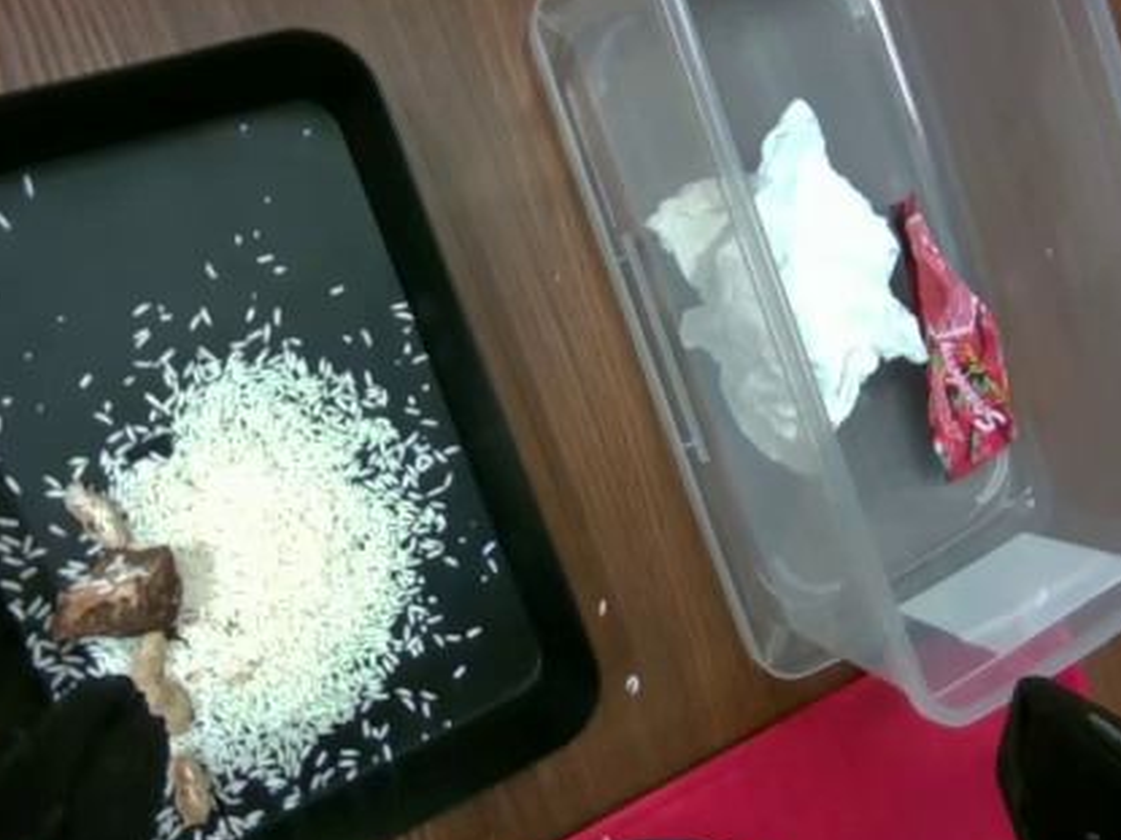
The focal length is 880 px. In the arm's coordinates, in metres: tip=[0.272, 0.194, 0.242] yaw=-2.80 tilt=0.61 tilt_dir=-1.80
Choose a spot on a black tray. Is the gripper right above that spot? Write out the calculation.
Black tray: at (212, 144)
Going straight down, the gripper lands at: (342, 526)
Error right in the image ≈ -0.050 m
Error up in the image ≈ 0.142 m
Image right, in the arm's axes = (cos(yaw), sin(yaw)) = (cos(-2.80), sin(-2.80)) = (-0.942, -0.335)
Image up, in the arm's axes = (-sin(yaw), cos(yaw)) = (0.335, -0.942)
Move = error right × image right + error up × image up = -0.050 × (-0.942, -0.335) + 0.142 × (0.335, -0.942) = (0.095, -0.117) m
New position = tip + move = (0.272, 0.194) + (0.095, -0.117) = (0.367, 0.077) m
Distance to move = √(0.095² + (-0.117)²) = 0.151 m
Lined up (within 0.02 m)? 0.151 ≥ 0.02, so no
